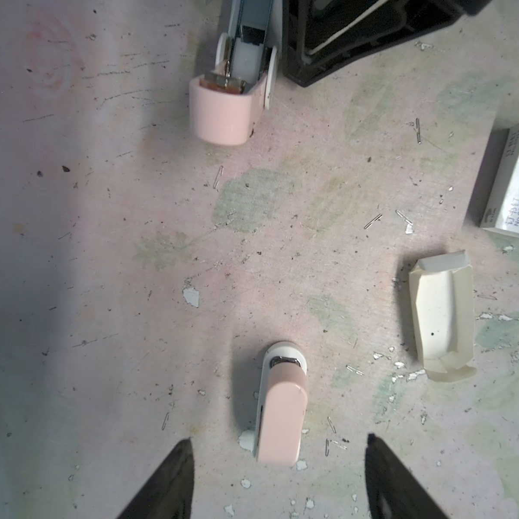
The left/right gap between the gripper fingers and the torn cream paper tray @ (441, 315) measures 10.4 cm to the right.
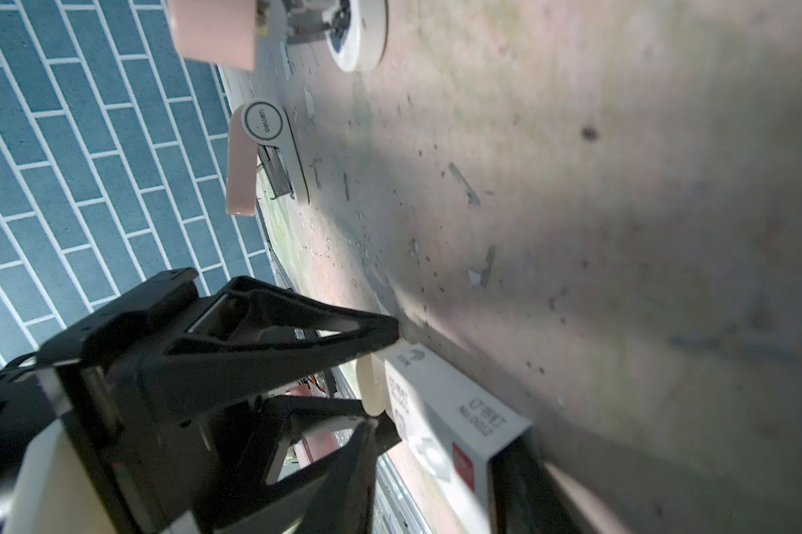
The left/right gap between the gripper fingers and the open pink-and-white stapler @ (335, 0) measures 2.2 cm to the left.
